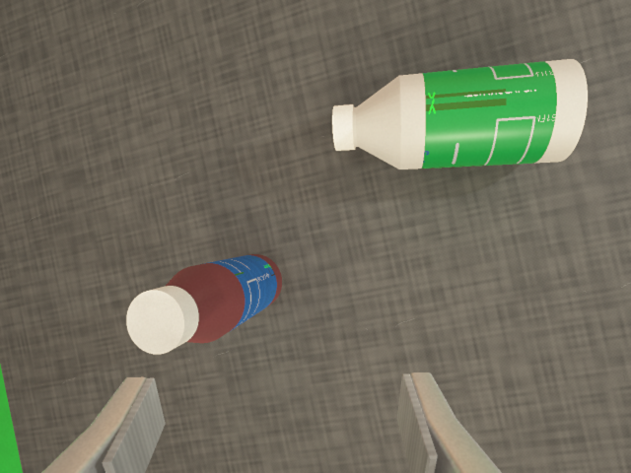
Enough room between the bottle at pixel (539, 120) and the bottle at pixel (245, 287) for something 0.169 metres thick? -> no
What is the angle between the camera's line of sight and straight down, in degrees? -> 11 degrees
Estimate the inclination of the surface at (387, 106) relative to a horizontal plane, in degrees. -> 33 degrees
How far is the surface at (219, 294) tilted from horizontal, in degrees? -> 70 degrees
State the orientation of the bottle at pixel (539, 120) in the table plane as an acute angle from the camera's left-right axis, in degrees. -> 1 degree
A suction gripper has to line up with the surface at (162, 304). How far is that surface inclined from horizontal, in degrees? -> 0 degrees
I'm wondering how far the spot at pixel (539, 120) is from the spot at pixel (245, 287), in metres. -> 0.194 metres
